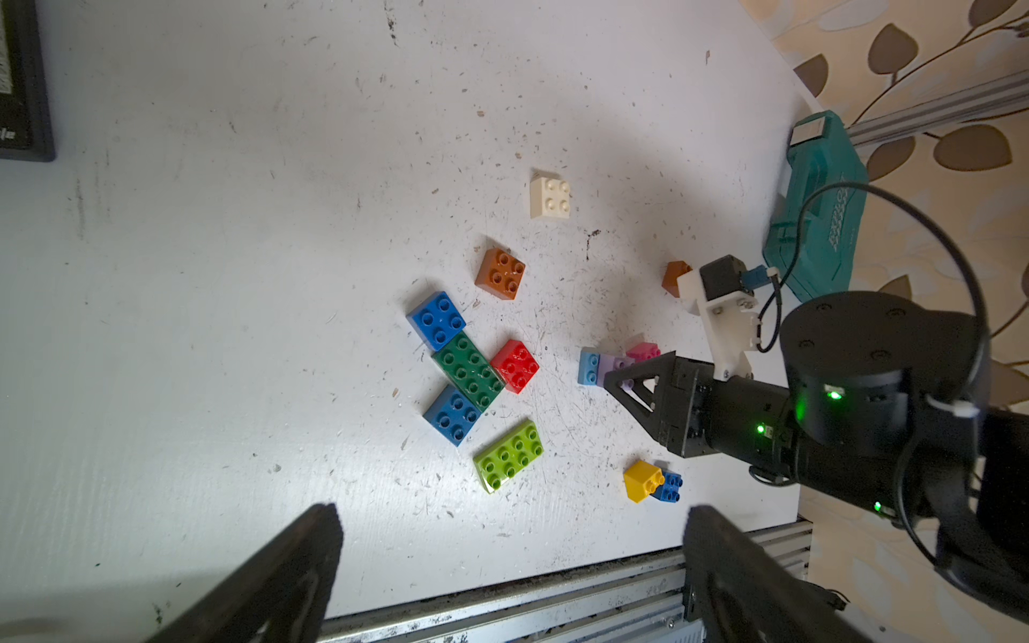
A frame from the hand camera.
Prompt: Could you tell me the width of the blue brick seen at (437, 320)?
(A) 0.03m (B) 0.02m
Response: A

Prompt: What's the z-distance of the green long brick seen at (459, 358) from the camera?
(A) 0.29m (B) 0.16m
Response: A

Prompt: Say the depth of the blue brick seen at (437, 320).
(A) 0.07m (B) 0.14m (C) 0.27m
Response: C

